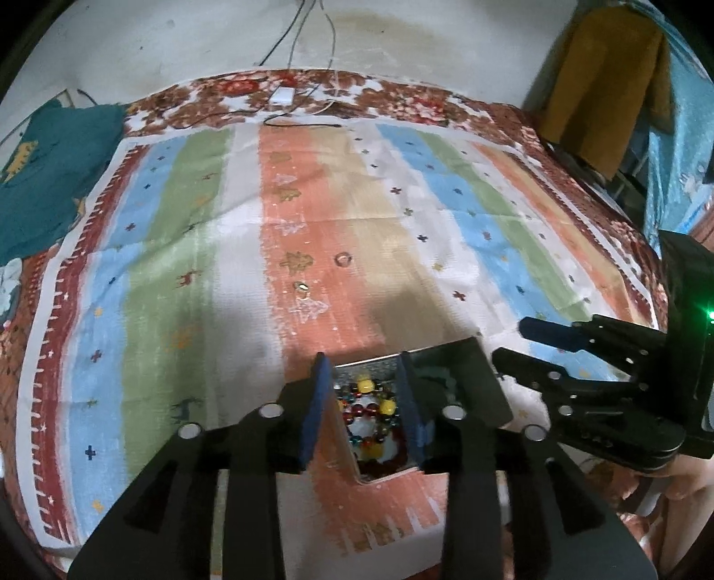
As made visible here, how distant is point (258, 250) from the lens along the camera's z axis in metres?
0.333

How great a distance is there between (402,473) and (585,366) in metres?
0.361

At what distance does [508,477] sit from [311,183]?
0.452m

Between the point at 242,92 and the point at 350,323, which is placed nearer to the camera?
the point at 350,323

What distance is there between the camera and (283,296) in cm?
30.1

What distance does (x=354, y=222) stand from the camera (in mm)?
395

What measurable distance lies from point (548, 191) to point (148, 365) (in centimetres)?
105.9

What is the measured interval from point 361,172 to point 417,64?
77.9 cm

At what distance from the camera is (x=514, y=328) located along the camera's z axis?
13.08 inches

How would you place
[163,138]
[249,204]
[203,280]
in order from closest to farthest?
[203,280] → [249,204] → [163,138]

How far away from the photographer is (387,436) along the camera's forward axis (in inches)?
9.04

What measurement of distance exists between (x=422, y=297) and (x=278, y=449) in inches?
11.51

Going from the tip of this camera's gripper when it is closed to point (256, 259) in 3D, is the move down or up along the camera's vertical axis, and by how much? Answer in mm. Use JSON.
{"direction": "up", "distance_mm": 78}

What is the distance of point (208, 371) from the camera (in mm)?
228

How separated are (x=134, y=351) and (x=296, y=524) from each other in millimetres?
238

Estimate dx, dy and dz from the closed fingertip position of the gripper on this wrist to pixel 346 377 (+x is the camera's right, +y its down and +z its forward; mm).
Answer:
(-13, 36, 97)

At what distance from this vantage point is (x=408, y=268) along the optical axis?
1.190ft

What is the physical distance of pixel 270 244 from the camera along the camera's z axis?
0.343 metres

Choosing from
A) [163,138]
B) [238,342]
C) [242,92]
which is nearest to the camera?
[238,342]

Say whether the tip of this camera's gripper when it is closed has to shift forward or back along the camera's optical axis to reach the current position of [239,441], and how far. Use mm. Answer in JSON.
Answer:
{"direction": "back", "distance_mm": 69}

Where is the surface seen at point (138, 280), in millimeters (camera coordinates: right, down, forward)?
(-284, -18, 262)

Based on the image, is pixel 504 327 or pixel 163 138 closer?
pixel 504 327

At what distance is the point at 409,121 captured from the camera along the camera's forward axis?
0.736 metres

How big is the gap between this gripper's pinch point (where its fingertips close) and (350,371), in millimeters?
93

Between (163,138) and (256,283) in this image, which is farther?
(163,138)

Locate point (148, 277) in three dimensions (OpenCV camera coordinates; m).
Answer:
(-0.270, -0.021, 0.269)

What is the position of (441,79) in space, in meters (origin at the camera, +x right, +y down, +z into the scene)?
(0.334, -0.913, 0.861)
